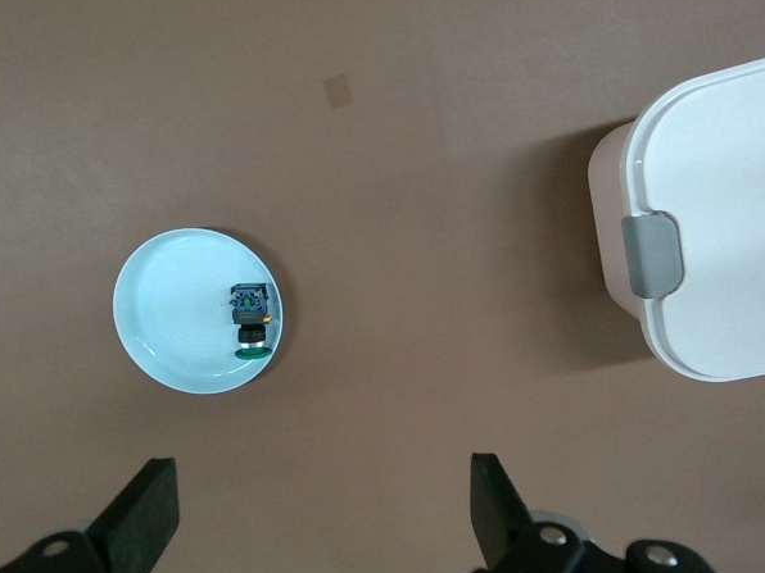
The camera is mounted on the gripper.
1. Quick check: fingertips to the light-blue plate at [168, 328], along the approach axis, how far, in centimetres?
38.8
2. How far must the arm move sideways so the gripper is aligned with the light-blue plate at [168, 328], in centimetres?
left by 20.2
